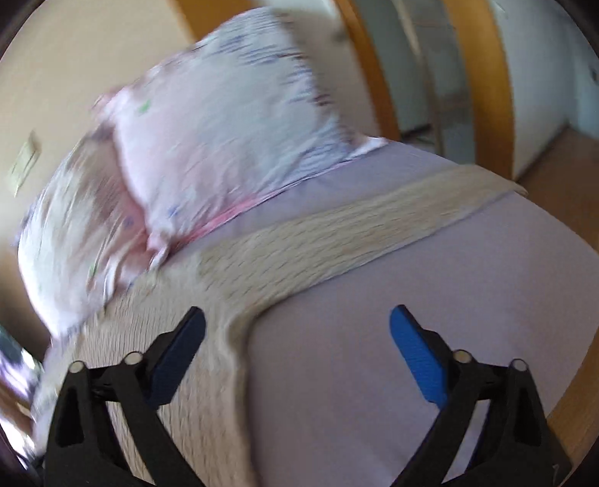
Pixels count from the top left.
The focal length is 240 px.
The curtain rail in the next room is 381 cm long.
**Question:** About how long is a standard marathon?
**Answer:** About 42.2 kilometres

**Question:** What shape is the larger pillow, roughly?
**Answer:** Roughly square

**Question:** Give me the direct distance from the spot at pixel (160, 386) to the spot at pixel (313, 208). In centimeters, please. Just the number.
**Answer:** 30.7

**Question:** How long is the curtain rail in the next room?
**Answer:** The curtain rail in the next room is 381 cm long.

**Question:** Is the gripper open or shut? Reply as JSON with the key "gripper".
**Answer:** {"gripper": "open"}

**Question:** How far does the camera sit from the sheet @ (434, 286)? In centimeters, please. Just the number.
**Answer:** 17.4

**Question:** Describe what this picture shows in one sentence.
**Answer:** A two-fingered gripper is held over a bed with a pale purple sheet, a beige knitted cloth and two patterned pillows, with a doorway in the background.

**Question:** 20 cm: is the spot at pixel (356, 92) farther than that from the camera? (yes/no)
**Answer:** Yes.

